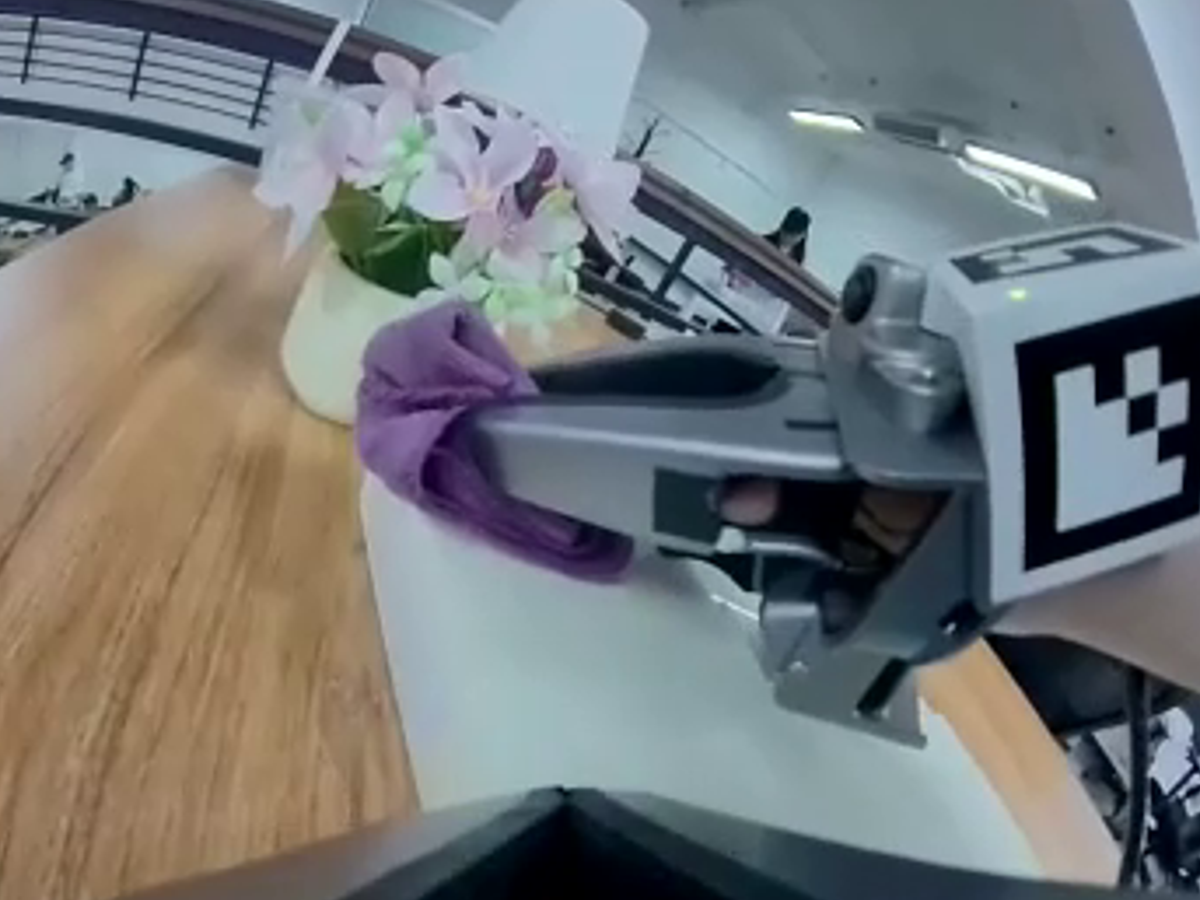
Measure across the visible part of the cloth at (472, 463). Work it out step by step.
Real span ≈ 8.7 cm
Endpoints: (389, 328), (532, 560)
Span in the image = sqrt((532 - 389)^2 + (560 - 328)^2) = 273 px
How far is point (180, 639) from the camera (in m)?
0.153
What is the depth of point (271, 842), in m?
0.124
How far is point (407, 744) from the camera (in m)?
0.164
